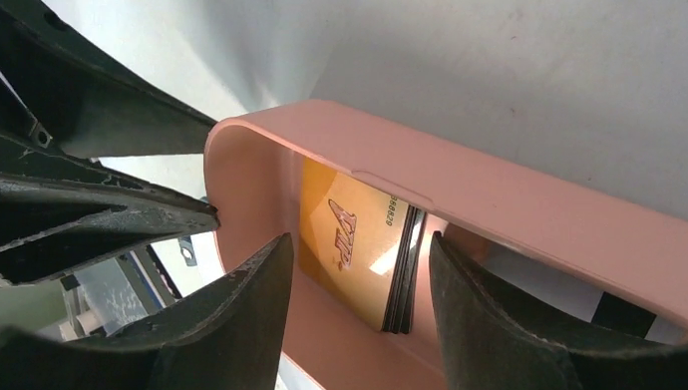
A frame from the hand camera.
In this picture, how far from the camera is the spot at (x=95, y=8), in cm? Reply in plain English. Seen from the camera, the spot at (x=95, y=8) lies at a depth of 31.3 centimetres.
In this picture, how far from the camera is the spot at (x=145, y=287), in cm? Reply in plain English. Seen from the camera, the spot at (x=145, y=287) lies at a depth of 48.6 centimetres.
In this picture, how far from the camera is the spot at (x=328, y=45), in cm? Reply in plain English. Seen from the camera, the spot at (x=328, y=45) lies at a depth of 16.2 centimetres.
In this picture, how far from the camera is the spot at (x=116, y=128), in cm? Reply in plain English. Seen from the camera, the spot at (x=116, y=128) lies at a depth of 19.5 centimetres.
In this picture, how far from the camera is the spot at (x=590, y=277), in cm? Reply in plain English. Seen from the camera, the spot at (x=590, y=277) lies at a depth of 8.1 centimetres.
